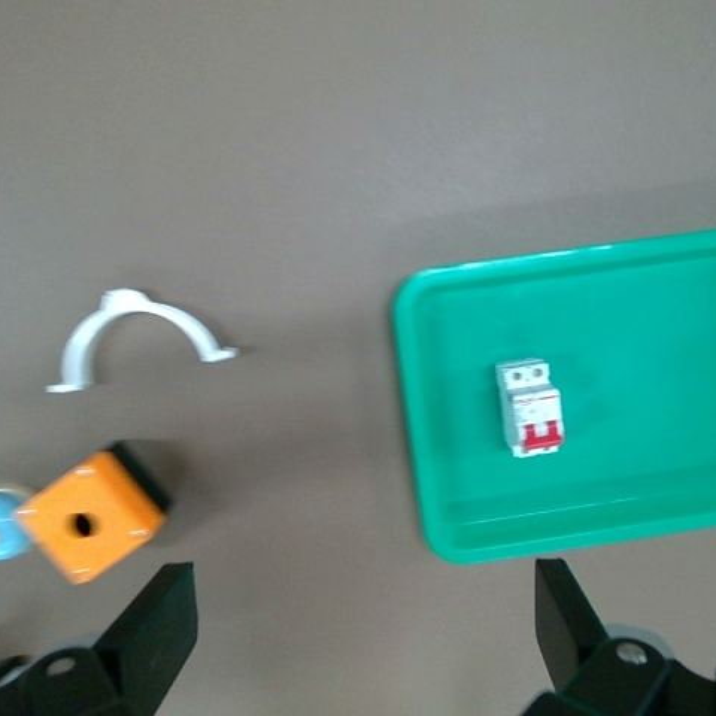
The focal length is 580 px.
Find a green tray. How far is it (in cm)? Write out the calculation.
Location: (663, 339)
Edges: (584, 247), (623, 539)
Span in pixels = √((623 − 584)² + (539 − 247)²) = 295 px
Actual span ≈ 26.1 cm
Depth = focal length × actual span ÷ span in pixels = 580 × 26.1 ÷ 295 = 51.3 cm
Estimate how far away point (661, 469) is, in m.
0.532
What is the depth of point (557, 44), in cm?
45.9
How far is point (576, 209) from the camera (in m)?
0.484
